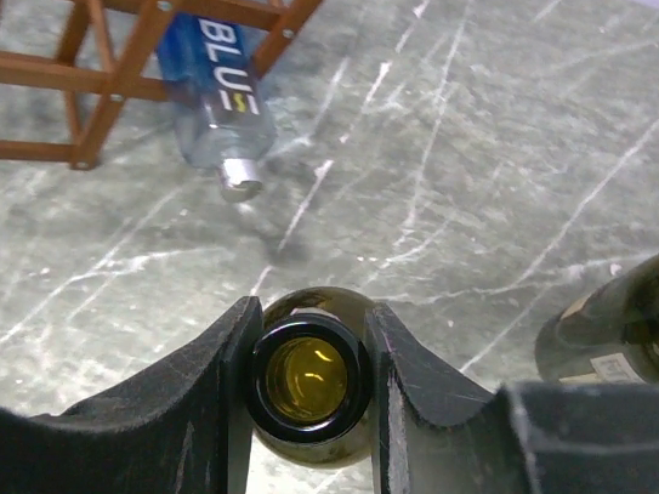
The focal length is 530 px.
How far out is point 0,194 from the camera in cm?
53.4

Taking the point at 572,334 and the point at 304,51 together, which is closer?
the point at 572,334

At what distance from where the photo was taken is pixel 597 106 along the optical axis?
1.533 feet

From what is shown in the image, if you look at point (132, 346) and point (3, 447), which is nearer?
point (3, 447)

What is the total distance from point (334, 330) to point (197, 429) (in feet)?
0.158

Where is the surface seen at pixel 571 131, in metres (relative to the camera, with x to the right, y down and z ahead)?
(0.215, -0.103, 0.464)

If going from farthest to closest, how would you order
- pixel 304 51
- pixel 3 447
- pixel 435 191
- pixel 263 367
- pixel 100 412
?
pixel 304 51, pixel 435 191, pixel 263 367, pixel 100 412, pixel 3 447

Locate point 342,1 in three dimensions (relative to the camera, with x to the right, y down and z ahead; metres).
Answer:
(0.014, -0.252, 0.539)

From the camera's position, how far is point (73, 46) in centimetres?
52.9

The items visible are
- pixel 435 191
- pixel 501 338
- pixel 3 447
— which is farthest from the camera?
pixel 435 191

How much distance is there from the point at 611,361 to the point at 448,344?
0.570 ft

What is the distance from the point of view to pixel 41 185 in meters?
0.530

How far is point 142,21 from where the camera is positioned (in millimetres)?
381

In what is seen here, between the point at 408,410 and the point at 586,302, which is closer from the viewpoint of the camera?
the point at 408,410

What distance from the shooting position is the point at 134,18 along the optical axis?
0.575 metres

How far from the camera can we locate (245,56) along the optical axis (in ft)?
1.458

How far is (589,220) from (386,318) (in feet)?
1.252

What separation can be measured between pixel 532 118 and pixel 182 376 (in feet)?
1.505

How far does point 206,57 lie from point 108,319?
247mm

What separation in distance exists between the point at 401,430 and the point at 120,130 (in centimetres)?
52.8

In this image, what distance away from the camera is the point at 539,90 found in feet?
1.574

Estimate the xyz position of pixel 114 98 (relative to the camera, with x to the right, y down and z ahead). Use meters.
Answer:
(-0.180, -0.124, 0.441)

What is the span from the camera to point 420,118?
1.605ft
